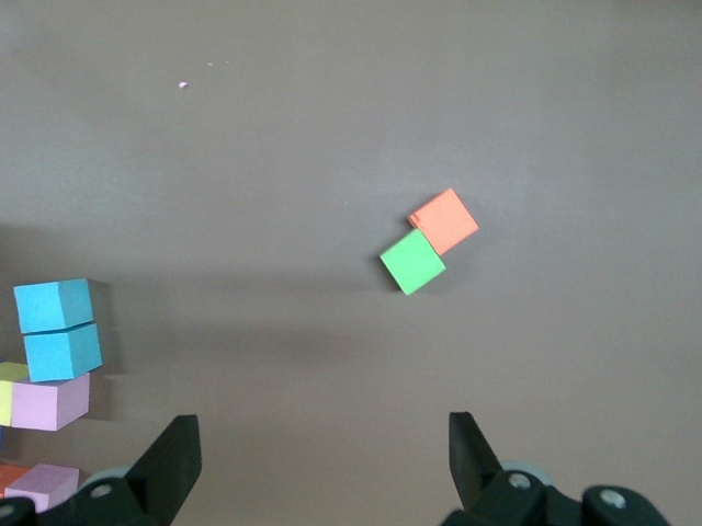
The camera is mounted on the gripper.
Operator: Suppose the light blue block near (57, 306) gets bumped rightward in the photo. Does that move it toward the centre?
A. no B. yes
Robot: B
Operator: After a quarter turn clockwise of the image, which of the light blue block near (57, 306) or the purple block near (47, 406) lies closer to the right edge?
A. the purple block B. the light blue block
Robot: B
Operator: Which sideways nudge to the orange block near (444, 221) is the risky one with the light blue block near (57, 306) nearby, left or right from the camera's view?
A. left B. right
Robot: A
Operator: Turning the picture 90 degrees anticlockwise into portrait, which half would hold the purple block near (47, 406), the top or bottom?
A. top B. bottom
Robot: B
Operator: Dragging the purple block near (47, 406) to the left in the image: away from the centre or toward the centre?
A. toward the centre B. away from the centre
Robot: B
